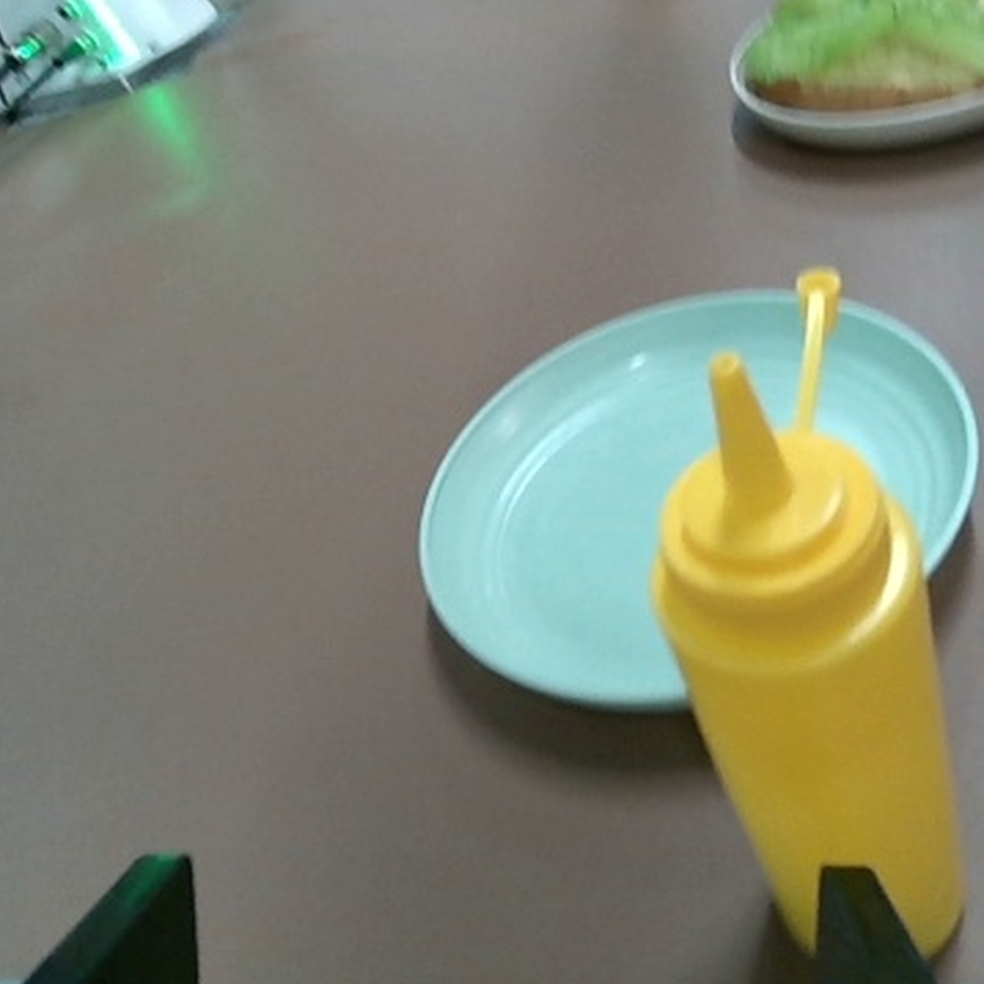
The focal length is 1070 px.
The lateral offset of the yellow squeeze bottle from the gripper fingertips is 4.2 cm right.
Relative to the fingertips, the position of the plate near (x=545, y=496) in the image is higher.
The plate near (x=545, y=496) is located 25.7 cm from the end effector's fingertips.
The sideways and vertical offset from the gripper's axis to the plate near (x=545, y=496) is 0.3 cm left and 3.2 cm up.
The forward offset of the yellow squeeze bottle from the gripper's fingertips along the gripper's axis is 0.6 cm.
